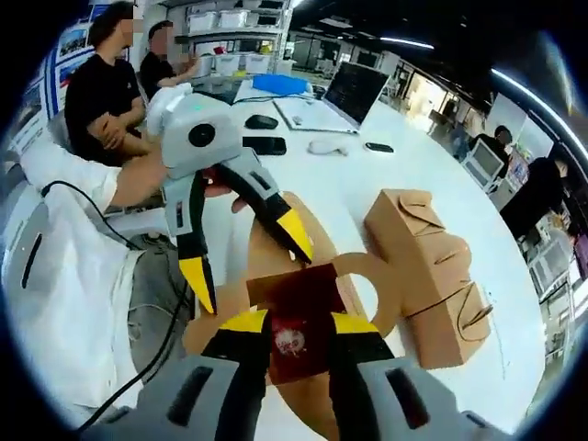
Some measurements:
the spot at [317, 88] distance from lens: 103.7 centimeters
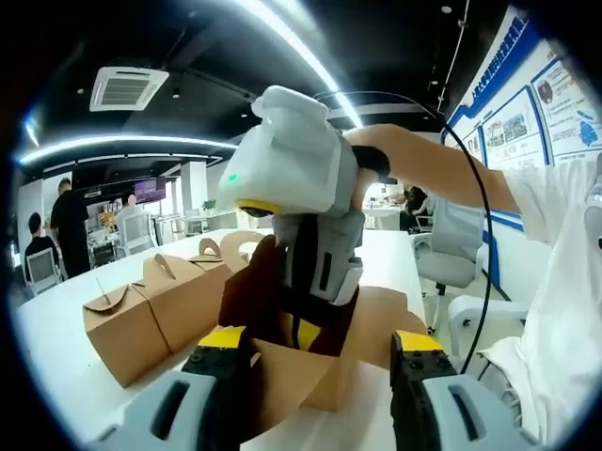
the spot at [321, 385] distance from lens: 8.4 centimeters
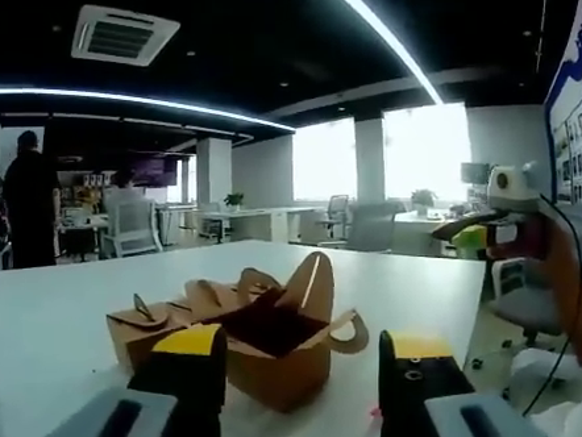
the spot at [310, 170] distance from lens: 553.5 centimeters
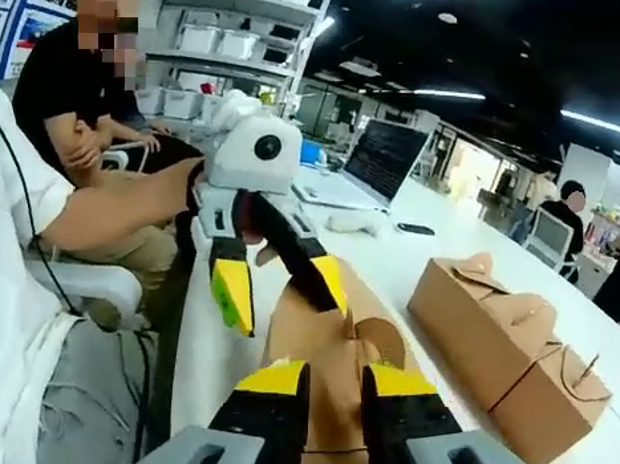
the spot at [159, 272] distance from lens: 66.8 centimeters
